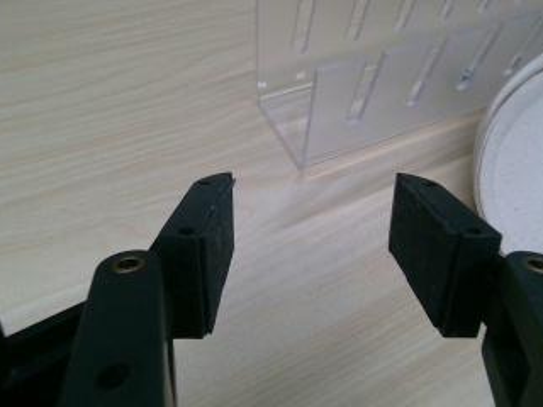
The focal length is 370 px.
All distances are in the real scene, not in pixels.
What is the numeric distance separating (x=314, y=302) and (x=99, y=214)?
0.117 metres

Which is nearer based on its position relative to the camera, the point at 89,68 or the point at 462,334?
the point at 462,334

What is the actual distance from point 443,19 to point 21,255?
297mm

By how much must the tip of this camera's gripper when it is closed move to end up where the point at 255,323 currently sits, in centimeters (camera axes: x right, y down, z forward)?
(-1.7, 5.7, 5.5)

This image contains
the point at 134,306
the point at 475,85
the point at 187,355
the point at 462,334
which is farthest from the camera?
the point at 475,85

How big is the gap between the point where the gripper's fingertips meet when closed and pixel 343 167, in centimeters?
11.2

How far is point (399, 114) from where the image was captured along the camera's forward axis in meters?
0.207

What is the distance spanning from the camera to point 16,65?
10.01 inches

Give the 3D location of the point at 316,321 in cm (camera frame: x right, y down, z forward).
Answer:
(2.0, 5.3, 16.3)

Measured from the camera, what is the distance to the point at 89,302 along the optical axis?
6.3 centimetres

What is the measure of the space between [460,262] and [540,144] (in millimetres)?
162

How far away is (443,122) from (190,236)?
214 millimetres

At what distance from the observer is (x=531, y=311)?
0.190 ft

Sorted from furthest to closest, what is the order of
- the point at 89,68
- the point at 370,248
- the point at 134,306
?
the point at 89,68 > the point at 370,248 > the point at 134,306

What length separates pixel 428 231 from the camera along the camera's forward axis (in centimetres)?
8.6

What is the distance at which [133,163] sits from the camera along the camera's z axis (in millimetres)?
210

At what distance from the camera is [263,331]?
16.0 cm

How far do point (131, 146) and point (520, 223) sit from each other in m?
0.213

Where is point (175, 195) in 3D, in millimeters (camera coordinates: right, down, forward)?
(-51, -4, 199)

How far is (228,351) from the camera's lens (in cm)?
15.5

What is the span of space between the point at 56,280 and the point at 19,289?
1.5 centimetres

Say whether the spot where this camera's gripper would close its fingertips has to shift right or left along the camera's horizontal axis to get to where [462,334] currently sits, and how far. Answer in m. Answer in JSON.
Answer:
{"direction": "right", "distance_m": 0.034}

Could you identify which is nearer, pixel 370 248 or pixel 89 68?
pixel 370 248

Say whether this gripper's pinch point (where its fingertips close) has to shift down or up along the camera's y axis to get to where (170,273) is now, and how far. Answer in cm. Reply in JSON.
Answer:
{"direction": "down", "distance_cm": 2.0}

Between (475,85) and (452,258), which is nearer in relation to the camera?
(452,258)

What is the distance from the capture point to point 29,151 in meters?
0.213

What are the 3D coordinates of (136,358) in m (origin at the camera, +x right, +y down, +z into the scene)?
(-0.019, 0.022, 0.052)
